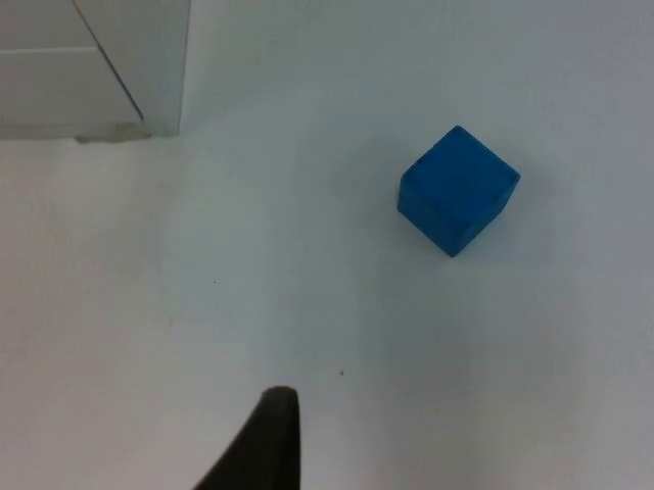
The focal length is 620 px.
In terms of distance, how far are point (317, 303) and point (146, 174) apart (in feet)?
0.484

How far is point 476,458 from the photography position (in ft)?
1.146

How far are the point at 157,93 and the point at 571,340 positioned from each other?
290 mm

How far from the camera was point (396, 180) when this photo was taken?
0.409 metres

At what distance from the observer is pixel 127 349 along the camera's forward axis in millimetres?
380

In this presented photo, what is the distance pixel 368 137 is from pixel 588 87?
0.152 meters

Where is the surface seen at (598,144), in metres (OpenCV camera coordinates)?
(0.178, -0.078, 0.411)

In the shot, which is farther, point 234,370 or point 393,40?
point 393,40

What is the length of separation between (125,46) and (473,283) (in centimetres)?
24.1

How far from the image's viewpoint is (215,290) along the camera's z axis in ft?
1.280

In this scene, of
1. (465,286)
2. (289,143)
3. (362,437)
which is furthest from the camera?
(289,143)

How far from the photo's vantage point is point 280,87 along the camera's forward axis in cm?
43.8

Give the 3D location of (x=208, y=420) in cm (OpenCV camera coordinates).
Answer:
(-6.8, 9.2, 36.4)

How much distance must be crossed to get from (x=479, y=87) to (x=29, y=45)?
28.1cm

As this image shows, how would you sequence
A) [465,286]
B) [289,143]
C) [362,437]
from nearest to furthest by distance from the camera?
[362,437] < [465,286] < [289,143]

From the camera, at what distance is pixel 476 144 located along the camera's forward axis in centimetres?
35.9

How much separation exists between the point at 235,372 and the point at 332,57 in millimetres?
231

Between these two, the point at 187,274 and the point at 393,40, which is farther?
the point at 393,40

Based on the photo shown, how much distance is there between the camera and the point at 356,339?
375mm

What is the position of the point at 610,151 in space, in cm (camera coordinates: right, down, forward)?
(18.5, -7.3, 40.8)

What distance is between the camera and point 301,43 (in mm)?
449

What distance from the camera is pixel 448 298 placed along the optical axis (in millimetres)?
381
